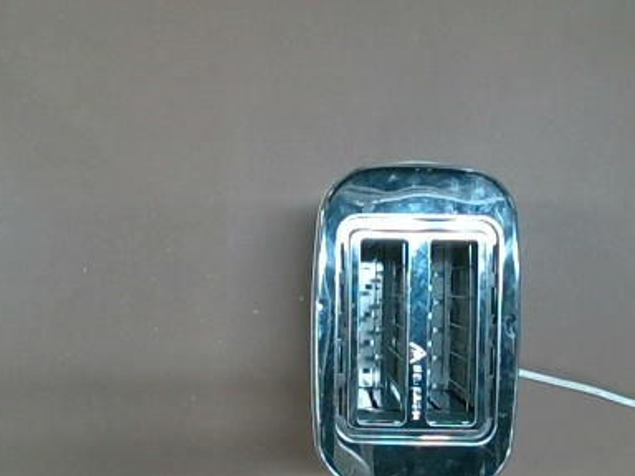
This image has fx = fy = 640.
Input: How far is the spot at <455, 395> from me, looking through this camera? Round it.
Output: About 50 cm.
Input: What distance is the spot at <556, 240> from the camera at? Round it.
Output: About 65 cm.
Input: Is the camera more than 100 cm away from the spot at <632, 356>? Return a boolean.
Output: False
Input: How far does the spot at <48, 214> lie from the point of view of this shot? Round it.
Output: About 66 cm.
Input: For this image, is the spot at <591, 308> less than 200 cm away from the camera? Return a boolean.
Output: True
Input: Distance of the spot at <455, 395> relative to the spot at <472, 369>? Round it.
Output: About 3 cm.
